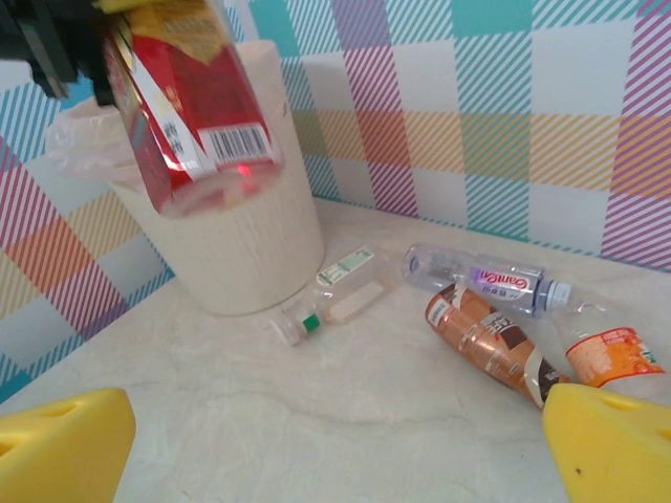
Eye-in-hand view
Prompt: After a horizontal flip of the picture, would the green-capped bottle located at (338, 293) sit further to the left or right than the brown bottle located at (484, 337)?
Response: Right

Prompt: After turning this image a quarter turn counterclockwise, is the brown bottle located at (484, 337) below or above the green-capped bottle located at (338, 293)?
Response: Above

